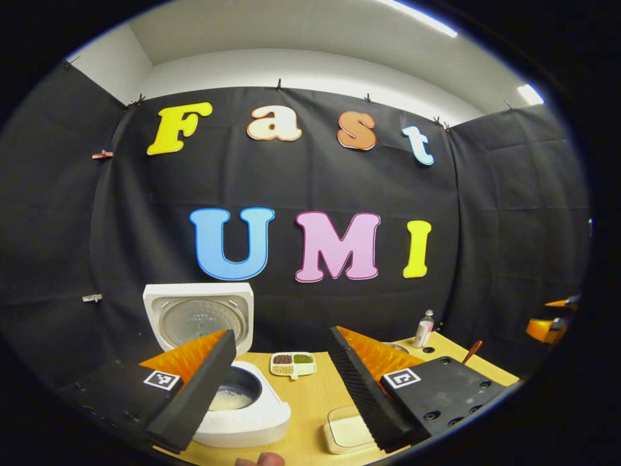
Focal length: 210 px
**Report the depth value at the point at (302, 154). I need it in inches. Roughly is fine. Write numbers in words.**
Thirty-two inches

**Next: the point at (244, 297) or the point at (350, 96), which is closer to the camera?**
The point at (244, 297)

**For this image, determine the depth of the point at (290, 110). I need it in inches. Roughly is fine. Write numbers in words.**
Thirty-two inches

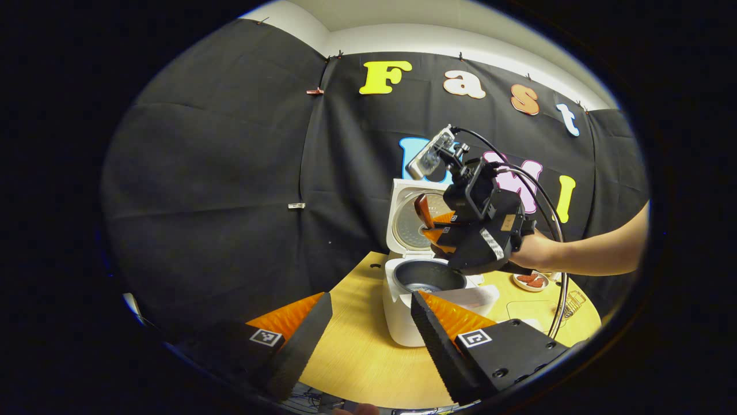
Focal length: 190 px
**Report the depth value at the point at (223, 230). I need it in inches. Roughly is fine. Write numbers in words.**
Twenty-one inches

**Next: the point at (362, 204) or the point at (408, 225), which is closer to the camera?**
The point at (408, 225)

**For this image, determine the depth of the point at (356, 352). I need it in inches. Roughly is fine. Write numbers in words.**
Twelve inches

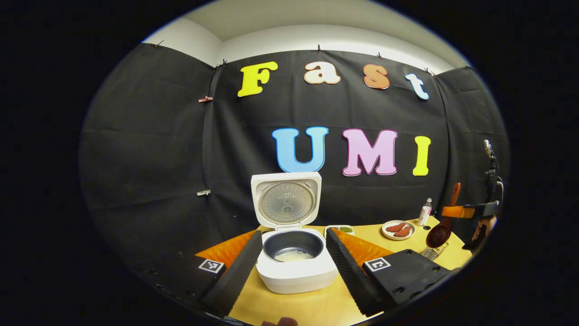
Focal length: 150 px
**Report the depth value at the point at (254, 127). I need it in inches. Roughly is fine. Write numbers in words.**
Thirty-five inches

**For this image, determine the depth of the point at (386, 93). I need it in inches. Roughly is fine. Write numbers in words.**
Twenty-seven inches

